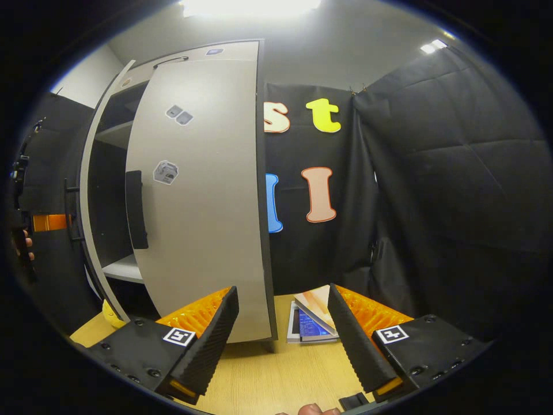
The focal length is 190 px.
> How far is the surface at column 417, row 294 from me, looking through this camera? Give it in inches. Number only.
22
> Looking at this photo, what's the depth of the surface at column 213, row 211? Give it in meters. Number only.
0.30
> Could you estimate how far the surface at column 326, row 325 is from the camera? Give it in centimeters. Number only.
43
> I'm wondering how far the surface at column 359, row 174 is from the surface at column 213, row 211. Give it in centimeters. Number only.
88
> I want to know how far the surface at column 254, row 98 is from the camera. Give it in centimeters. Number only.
30
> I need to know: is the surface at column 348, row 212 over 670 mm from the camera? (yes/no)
Yes
